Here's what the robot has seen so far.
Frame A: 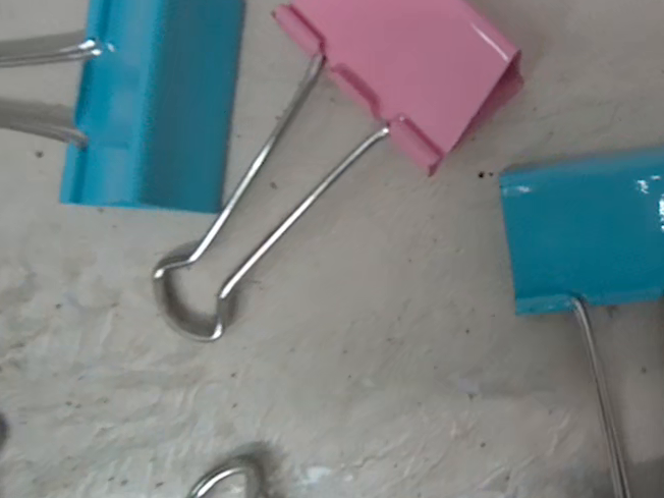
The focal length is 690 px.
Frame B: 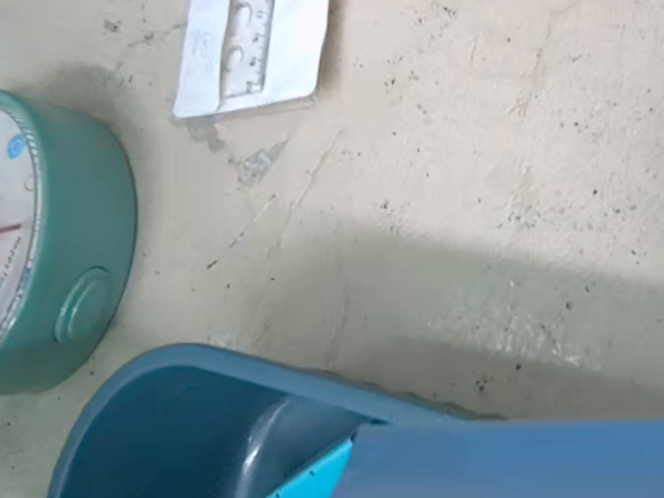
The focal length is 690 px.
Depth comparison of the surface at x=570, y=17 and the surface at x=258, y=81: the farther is the surface at x=258, y=81.
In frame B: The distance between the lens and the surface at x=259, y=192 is 11.9 in.
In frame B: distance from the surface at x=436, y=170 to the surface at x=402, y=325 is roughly 2.1 in
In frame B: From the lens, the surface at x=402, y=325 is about 9.9 in away.
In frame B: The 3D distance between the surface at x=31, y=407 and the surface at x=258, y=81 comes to 7.0 in.
